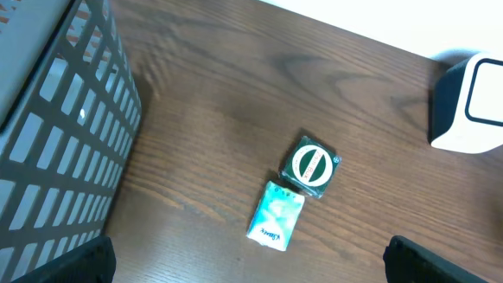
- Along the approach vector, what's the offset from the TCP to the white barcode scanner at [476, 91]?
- 0.299 m.
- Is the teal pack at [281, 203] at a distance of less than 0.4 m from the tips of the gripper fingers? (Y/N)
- Y.
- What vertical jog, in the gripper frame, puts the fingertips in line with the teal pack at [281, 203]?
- 0.141 m down.
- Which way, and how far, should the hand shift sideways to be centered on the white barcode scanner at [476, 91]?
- 0.306 m right.
